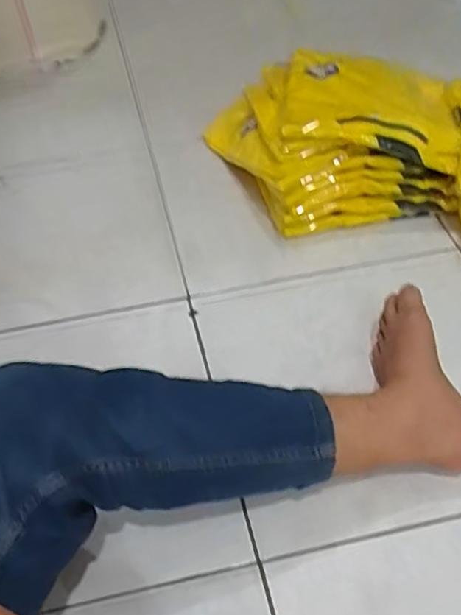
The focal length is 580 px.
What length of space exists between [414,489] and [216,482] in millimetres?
227

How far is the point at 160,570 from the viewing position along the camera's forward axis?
1.751 feet

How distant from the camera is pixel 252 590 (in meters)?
0.513

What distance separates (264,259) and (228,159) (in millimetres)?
236

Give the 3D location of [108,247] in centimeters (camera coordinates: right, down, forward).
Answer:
(-18.2, -7.9, 90.7)

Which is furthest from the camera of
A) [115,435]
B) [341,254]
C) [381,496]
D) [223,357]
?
[341,254]

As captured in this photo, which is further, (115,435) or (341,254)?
(341,254)

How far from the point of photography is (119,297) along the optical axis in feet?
2.696

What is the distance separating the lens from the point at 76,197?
1017 millimetres

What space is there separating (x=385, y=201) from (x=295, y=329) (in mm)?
267

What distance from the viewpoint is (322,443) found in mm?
523

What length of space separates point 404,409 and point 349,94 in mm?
596

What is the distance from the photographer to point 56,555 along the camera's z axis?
1.438ft

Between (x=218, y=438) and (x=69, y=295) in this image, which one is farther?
(x=69, y=295)

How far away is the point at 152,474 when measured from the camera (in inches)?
18.72

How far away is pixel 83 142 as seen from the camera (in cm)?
110.1

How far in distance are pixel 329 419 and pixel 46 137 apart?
79.7cm

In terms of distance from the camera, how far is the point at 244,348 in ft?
2.529

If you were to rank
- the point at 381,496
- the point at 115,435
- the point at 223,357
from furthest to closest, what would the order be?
the point at 223,357 → the point at 381,496 → the point at 115,435

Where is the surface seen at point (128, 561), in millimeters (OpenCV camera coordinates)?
(-104, 256, 542)

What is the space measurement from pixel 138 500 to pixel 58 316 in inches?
14.53

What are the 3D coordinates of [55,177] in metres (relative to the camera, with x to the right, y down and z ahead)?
(-0.295, -0.204, 1.054)
